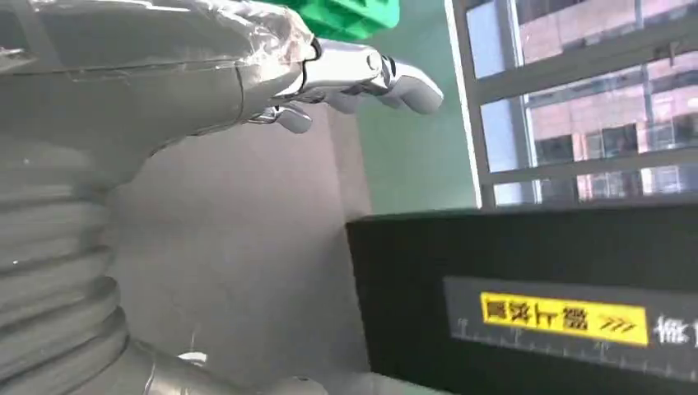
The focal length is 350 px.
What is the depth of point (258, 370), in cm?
22.8
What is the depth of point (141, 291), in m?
0.18
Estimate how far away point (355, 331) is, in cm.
30.3
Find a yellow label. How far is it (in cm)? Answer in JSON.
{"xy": [614, 322], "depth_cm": 18.7}
